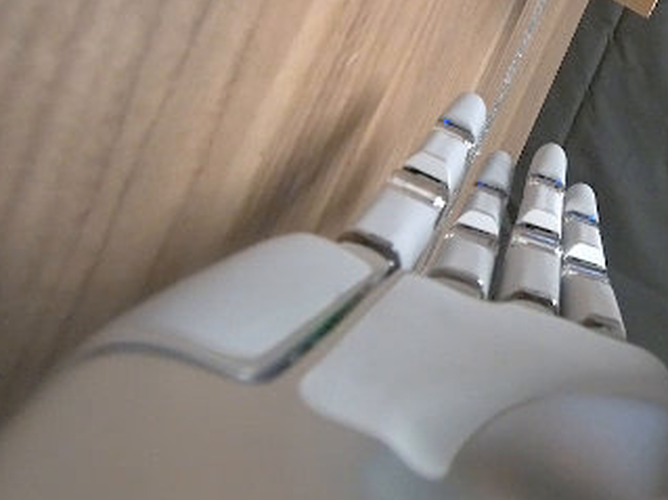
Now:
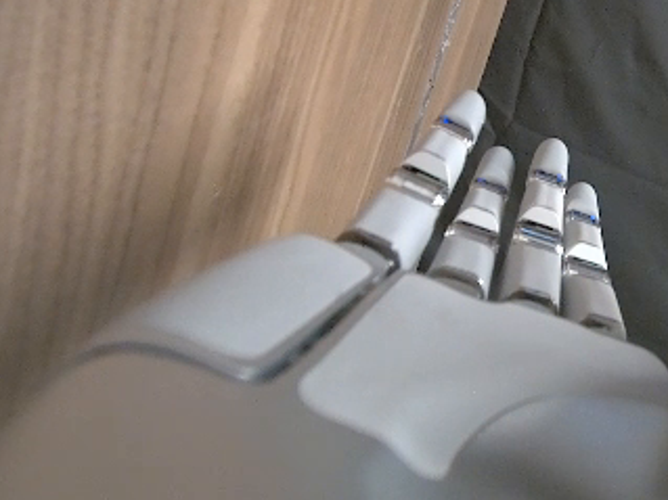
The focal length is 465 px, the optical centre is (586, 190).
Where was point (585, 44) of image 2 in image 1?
[617, 154]
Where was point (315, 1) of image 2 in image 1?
[335, 120]
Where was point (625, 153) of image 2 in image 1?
[653, 269]
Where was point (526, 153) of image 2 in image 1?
hidden
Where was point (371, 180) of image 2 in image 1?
hidden
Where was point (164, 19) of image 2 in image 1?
[120, 156]
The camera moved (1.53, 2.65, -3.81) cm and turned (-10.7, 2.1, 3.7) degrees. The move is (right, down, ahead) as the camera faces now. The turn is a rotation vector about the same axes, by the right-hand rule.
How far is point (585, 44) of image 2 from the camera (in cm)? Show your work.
Same point in image 1: (617, 154)
Lens distortion: small, but non-square pixels can throw off triangulation
Depth ≈ 69.0 cm
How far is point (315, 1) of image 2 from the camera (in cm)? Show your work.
Same point in image 1: (335, 120)
Lens distortion: small, but non-square pixels can throw off triangulation
Depth ≈ 20.0 cm
